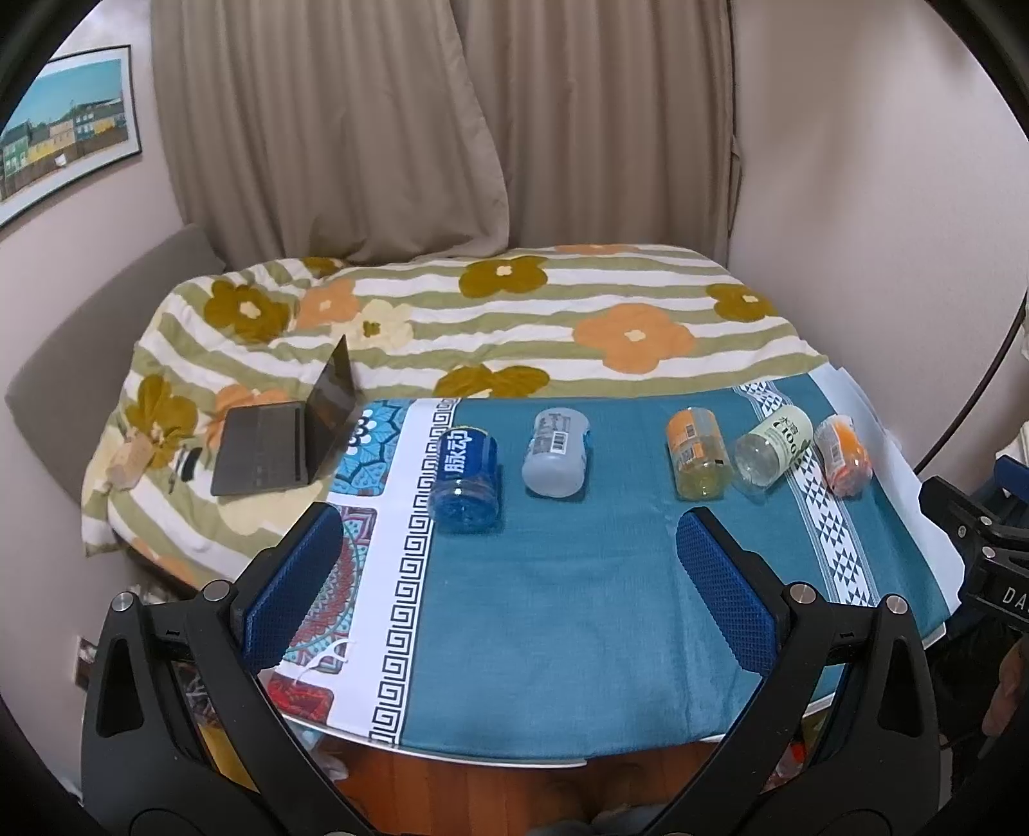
(1) If the grey-white cup at x=557, y=454's image x-coordinate (increasing rightward) were mistakenly reported using the open laptop at x=290, y=431's, would the value be too large or too small?
A: too small
B: too large
Solution: A
(2) If a person looks straight into the lens, is the orange-pink cup at x=843, y=454 on their left side relative to the grey-white cup at x=557, y=454?
A: yes
B: no
Solution: A
(3) If this photo were flipped left to right, would the green label at x=777, y=439 appear to the right or left of the open laptop at x=290, y=431?
A: right
B: left
Solution: B
(4) If they were exactly equal in size, which would fill more of the frame: the grey-white cup at x=557, y=454 or the open laptop at x=290, y=431?
A: the open laptop
B: the grey-white cup
Solution: B
(5) Camera's view: is rightward or leftward the way to push the green label at x=777, y=439 so it ends up touching the blue cup at x=467, y=480?
A: rightward
B: leftward
Solution: B
